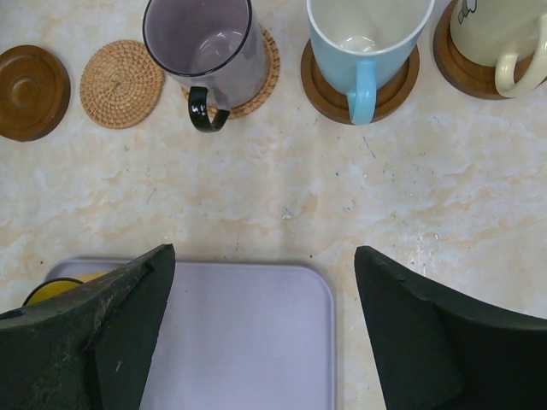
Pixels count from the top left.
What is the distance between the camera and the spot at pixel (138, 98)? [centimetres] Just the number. 35.5
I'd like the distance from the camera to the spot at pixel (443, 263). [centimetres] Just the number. 29.9
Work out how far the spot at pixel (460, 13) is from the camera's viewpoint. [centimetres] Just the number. 27.4
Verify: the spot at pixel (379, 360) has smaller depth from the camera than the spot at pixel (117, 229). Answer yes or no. yes
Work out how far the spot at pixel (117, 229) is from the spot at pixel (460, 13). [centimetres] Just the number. 37.9
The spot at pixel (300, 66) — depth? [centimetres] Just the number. 33.2
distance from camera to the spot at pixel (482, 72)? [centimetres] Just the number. 29.3
